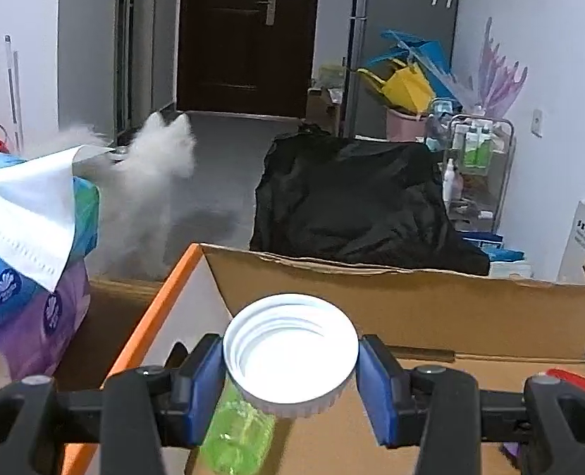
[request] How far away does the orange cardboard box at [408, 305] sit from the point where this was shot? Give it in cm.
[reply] Approx. 35.9 centimetres
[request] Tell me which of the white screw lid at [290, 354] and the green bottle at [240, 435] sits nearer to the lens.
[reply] The white screw lid
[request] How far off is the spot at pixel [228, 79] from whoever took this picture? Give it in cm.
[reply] Approx. 443.3 centimetres
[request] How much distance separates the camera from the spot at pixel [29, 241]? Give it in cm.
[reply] Approx. 26.7 centimetres
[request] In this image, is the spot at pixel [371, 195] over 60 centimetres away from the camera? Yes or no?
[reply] Yes
